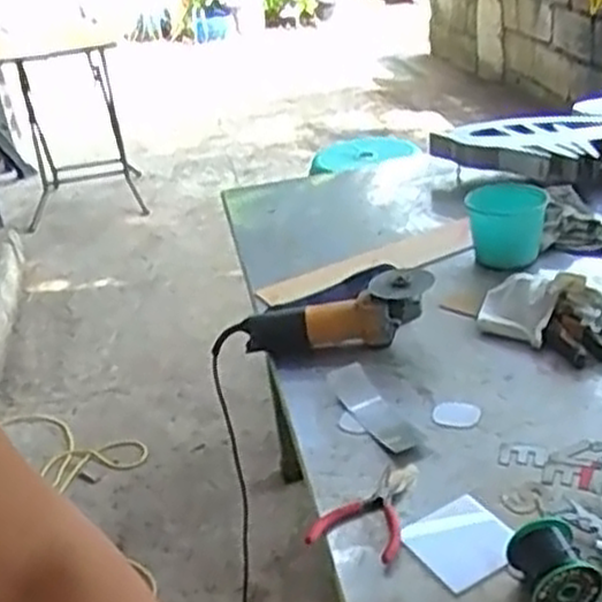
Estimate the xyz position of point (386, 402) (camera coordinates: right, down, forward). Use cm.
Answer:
(11.2, 13.4, 113.3)

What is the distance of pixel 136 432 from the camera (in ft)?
7.603

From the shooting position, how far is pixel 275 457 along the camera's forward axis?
219.8 cm

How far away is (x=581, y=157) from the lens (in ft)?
5.527

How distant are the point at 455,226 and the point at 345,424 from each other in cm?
60.6

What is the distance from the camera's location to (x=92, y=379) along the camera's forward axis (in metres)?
2.470

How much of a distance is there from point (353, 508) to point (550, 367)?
0.386 meters

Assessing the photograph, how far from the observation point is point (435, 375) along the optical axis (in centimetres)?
119.8

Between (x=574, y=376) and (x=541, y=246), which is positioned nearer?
(x=574, y=376)

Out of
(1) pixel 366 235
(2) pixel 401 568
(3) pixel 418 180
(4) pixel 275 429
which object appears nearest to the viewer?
(2) pixel 401 568

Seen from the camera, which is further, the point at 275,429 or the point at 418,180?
the point at 275,429

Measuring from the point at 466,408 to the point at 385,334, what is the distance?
7.46 inches

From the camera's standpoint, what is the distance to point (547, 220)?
58.05 inches

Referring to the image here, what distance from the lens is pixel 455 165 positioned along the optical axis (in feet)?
5.566

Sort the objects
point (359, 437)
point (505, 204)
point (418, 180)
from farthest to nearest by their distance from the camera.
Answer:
point (418, 180) > point (505, 204) > point (359, 437)

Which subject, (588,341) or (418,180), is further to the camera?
(418,180)

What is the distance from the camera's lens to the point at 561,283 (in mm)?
1254

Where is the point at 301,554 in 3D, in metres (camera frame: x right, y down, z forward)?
(0.000, 0.556, 1.886)

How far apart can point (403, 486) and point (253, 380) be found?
1.389 m

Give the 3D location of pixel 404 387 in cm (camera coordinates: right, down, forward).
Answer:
(14.1, 11.7, 116.7)

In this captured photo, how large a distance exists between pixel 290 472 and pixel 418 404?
1102 millimetres

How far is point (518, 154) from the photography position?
167.4 cm

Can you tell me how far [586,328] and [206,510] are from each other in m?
1.259
